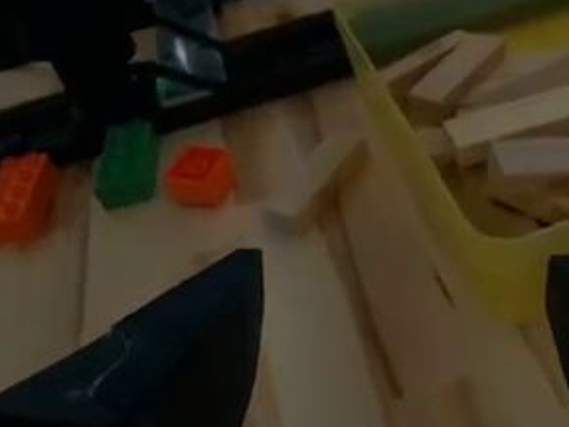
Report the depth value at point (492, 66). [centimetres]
Around 39.2cm.
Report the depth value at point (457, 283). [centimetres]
Around 31.3cm.
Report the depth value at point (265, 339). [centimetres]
Around 32.1cm.
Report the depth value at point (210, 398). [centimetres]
Around 8.4cm.
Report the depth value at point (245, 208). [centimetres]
Around 39.3cm.
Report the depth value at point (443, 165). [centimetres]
Around 35.7cm.
